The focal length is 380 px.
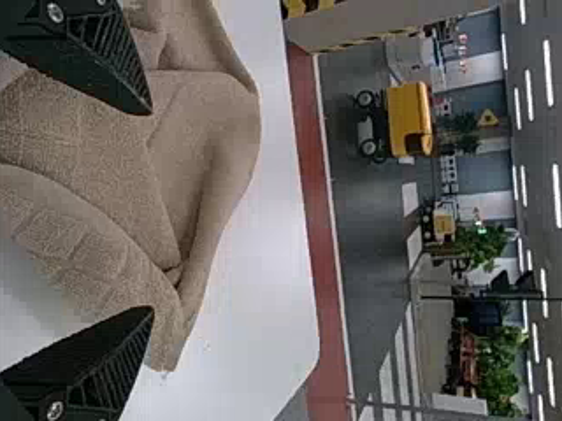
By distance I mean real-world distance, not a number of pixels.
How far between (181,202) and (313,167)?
8.355 feet

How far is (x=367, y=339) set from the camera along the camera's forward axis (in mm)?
3759

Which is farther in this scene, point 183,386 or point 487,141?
point 487,141

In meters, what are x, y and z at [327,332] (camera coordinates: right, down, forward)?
(0.354, 0.919, 2.856)

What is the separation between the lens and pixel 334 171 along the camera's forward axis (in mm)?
3332

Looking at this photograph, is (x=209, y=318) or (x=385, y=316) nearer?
(x=209, y=318)

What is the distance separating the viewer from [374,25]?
2450 mm

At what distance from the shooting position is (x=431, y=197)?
1045.9 centimetres

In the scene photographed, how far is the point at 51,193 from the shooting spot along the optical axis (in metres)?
0.21

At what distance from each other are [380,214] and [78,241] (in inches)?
185.51

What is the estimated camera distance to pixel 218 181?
1.218 feet

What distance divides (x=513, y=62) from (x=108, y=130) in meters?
12.93

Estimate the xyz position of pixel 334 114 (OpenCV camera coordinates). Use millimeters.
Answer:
(496, -878, 3473)

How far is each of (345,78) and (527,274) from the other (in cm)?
428.3

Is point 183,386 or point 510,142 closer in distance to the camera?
point 183,386

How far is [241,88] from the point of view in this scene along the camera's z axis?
40.4cm

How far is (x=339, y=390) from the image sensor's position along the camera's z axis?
298.1cm

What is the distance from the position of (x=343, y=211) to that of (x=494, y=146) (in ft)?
39.45

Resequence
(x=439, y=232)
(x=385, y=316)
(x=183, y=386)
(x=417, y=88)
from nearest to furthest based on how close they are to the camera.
1. (x=183, y=386)
2. (x=417, y=88)
3. (x=385, y=316)
4. (x=439, y=232)

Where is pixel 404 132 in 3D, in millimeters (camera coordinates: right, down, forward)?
(1272, -801, 3830)

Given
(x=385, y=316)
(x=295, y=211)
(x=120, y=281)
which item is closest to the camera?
(x=120, y=281)

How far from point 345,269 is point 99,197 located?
10.453ft

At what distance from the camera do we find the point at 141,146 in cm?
28.2
